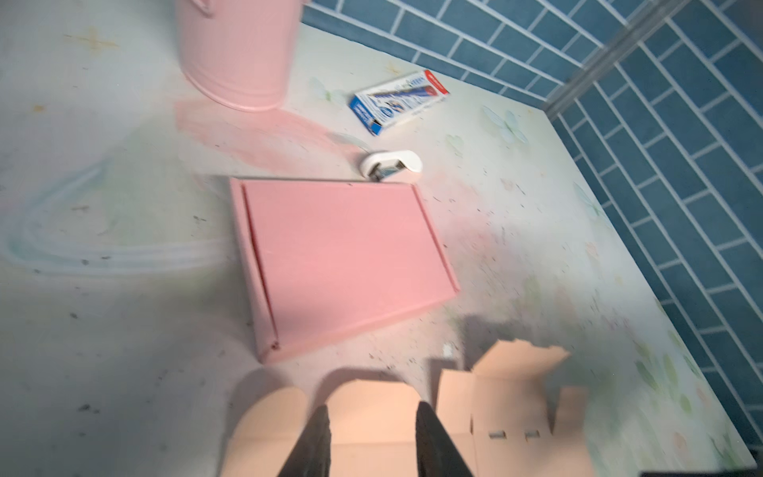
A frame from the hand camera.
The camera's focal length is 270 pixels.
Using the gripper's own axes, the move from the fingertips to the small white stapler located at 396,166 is 1in to the right, 2in up and 9in forward.
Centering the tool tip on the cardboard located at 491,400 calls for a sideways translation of 4in to the right.
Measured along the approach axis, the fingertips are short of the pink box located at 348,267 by 4in.
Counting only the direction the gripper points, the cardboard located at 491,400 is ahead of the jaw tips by 4in.
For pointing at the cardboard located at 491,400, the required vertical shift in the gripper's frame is down.
